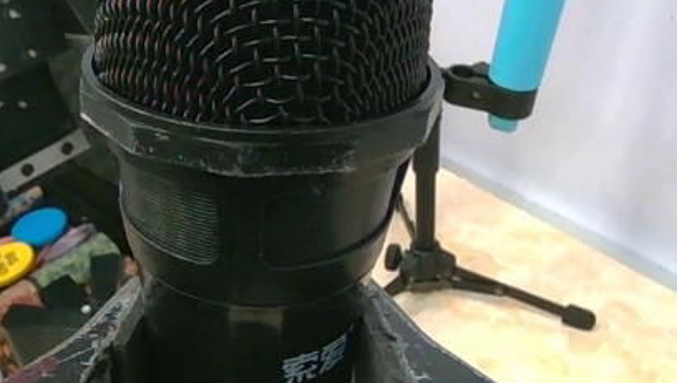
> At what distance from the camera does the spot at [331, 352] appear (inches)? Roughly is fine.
4 in from the camera.
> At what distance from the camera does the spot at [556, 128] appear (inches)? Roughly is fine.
25 in from the camera.
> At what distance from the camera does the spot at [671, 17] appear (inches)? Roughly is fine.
20 in from the camera.
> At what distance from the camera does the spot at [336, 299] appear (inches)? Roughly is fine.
4 in from the camera.
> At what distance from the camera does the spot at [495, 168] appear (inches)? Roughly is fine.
28 in from the camera.
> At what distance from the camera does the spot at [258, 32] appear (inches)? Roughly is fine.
3 in from the camera.
